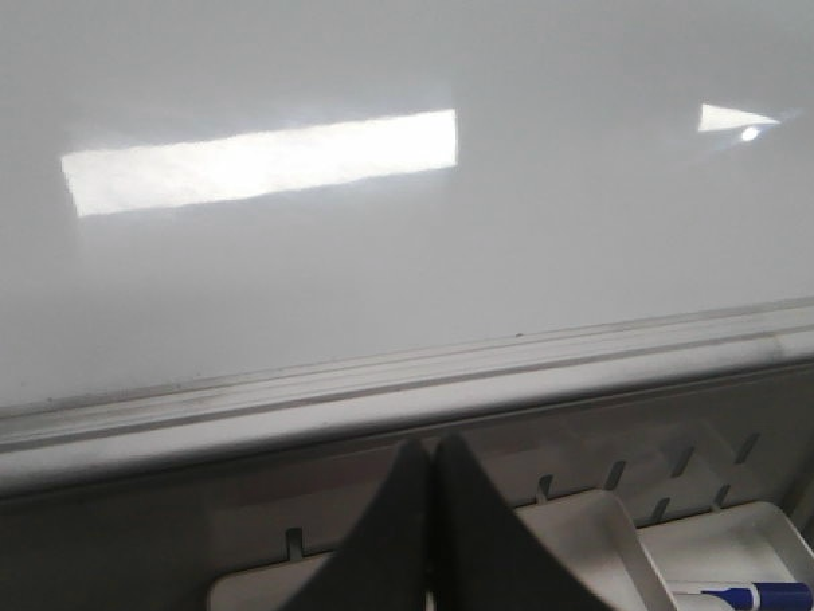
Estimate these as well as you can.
For the fingers to line up with the marker at <777, 598>, the hand should shift 7.0 in to the right.
Relative to where the jaws point in the wrist view, the marker at <777, 598> is 7.4 in down.
Measured along the approach axis, the fingertips are short of the marker at <777, 598> by 6.5 in.
